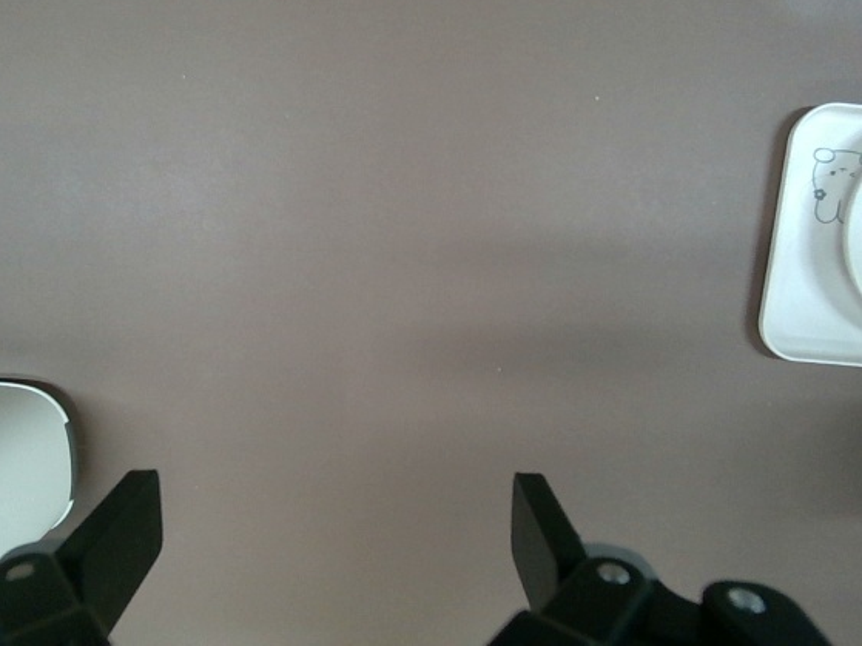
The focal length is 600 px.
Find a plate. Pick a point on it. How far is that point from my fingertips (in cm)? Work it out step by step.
Where the fingertips would meet: at (335, 508), depth: about 16.4 cm
Plate: at (811, 292), depth: about 51.3 cm
Ahead = object depth - fingertip depth = 51.3 - 16.4 = 34.9 cm
Right of the fingertips: about 39.1 cm
Down from the fingertips: about -5.4 cm
Straight-line distance = sqrt(ahead^2 + right^2 + down^2) = sqrt(34.9^2 + 39.1^2 + (-5.4)^2) = 52.7 cm
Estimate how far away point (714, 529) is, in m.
0.543
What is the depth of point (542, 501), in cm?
13.3
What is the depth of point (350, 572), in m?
0.540
